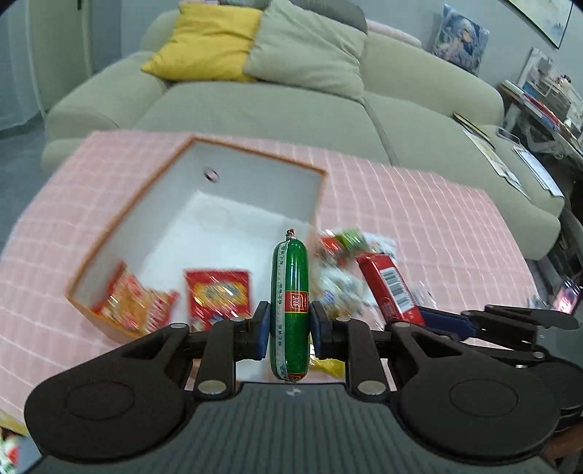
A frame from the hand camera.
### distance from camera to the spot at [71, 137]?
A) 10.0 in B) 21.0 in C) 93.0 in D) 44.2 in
B)

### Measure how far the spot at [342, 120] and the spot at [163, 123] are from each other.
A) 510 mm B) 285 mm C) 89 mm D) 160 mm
A)

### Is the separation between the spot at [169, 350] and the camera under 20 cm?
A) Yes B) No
A)

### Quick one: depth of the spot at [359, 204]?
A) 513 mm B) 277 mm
A)

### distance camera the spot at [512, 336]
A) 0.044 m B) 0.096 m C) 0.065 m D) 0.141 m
D)

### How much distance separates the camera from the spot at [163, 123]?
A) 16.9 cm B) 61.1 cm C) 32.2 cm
B)

